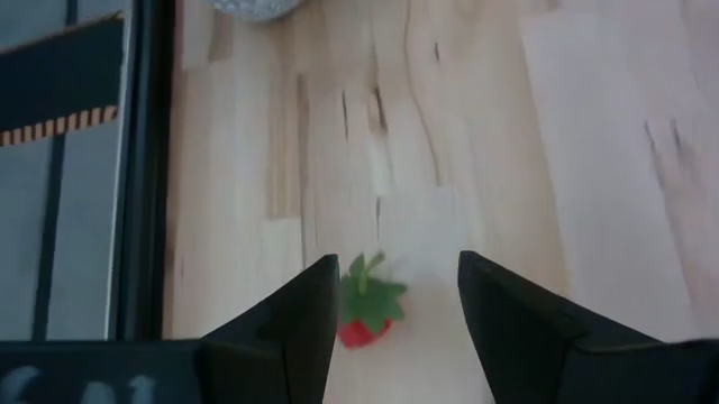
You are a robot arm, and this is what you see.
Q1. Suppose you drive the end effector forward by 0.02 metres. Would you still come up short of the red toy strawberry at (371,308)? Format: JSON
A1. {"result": true}

